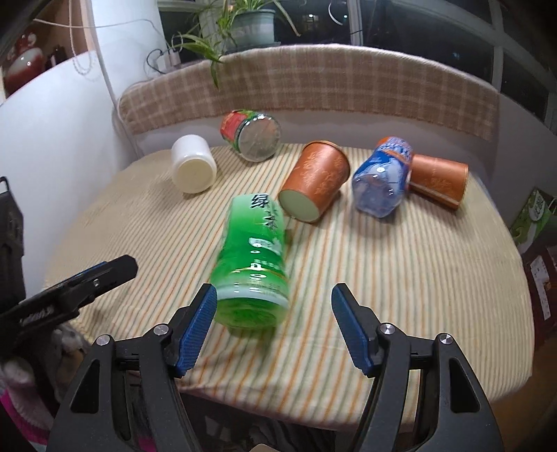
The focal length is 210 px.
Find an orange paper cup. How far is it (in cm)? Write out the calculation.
Location: (322, 168)
Edges: (293, 169), (336, 193)
Span in pixels = sqrt((336 - 293)^2 + (193 - 169)^2) = 49 px
True span ≈ 5.7 cm
Depth = focal length * true span / span in pixels = 210 * 5.7 / 49 = 24.4 cm
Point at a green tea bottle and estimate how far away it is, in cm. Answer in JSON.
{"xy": [248, 278], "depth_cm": 14.3}
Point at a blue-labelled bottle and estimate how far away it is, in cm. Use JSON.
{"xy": [379, 182], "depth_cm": 20.8}
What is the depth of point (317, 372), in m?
0.144
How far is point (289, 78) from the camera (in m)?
0.322
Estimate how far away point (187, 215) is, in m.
0.290
